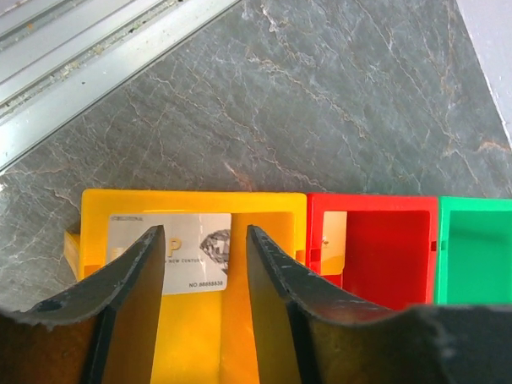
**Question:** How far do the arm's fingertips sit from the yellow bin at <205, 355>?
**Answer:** 14.6 centimeters

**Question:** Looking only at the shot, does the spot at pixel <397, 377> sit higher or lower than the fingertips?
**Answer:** lower

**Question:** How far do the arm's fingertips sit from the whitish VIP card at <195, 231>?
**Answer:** 9.0 centimeters

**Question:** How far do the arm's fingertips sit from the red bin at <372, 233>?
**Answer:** 19.8 centimeters

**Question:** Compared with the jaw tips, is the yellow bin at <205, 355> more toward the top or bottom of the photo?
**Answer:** bottom

